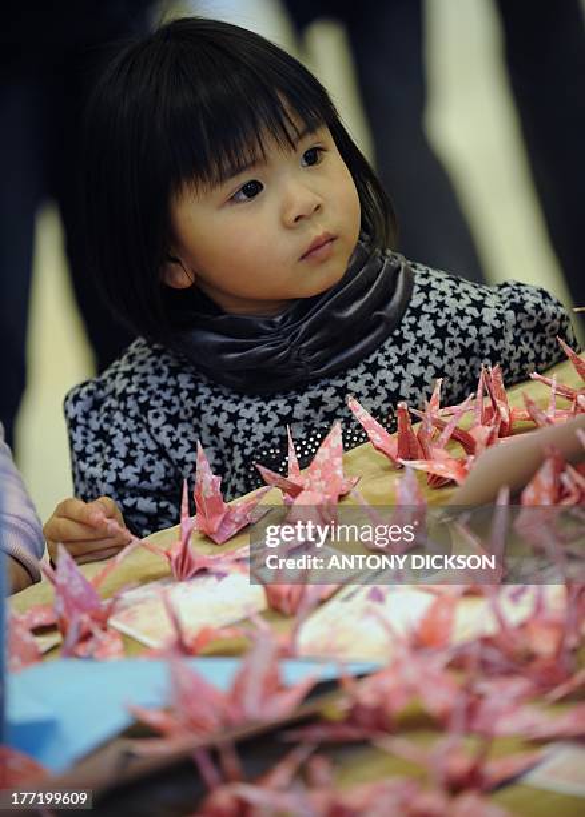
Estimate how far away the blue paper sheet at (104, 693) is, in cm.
132.0
